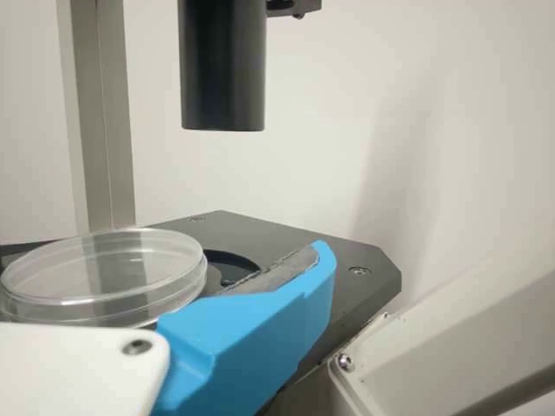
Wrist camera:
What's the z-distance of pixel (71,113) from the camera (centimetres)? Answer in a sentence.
The camera sees pixel (71,113) at a depth of 26.3 centimetres.
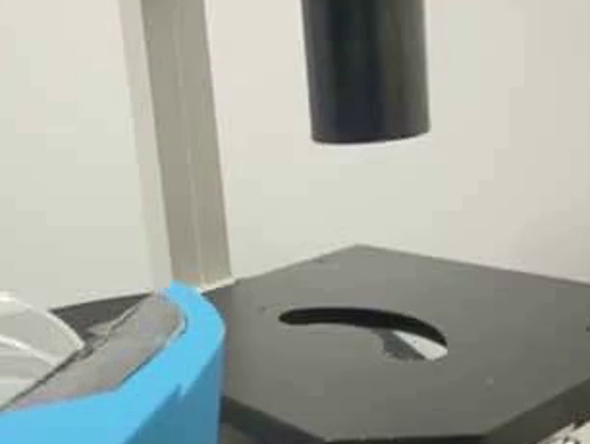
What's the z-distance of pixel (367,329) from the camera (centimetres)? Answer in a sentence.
The camera sees pixel (367,329) at a depth of 38.6 centimetres.
